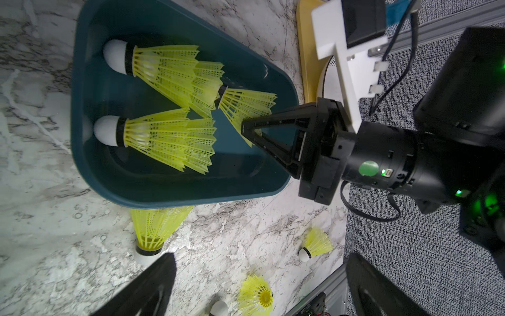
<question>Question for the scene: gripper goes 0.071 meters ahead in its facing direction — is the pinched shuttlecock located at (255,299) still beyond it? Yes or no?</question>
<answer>yes</answer>
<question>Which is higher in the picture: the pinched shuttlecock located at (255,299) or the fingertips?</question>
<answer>the fingertips</answer>
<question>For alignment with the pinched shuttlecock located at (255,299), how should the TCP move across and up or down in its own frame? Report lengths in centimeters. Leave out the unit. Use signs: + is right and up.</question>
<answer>[-0.4, -26.8]</answer>
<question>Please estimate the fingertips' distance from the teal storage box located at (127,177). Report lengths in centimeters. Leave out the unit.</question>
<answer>15.9</answer>
